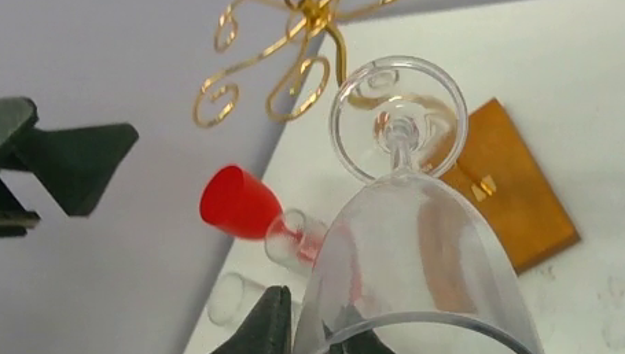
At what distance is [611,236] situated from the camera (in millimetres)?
559

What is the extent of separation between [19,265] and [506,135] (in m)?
0.621

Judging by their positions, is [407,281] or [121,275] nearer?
[407,281]

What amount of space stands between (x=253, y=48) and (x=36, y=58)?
0.335 m

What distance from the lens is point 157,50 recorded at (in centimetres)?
86.4

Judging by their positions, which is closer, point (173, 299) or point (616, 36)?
point (616, 36)

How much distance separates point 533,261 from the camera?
588 mm

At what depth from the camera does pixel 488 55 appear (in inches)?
30.62

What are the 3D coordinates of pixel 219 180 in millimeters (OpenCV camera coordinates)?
(-117, 6, 756)

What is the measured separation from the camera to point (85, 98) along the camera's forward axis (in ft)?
2.629

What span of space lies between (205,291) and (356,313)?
2.836 feet

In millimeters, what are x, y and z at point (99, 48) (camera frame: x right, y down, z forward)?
(-284, -170, 811)

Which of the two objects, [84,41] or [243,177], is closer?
[243,177]

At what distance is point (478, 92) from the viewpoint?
29.88 inches

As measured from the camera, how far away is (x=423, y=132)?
0.313 meters

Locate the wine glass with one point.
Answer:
(419, 251)

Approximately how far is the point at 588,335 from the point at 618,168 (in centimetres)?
17.2

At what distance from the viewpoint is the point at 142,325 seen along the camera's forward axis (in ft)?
2.875
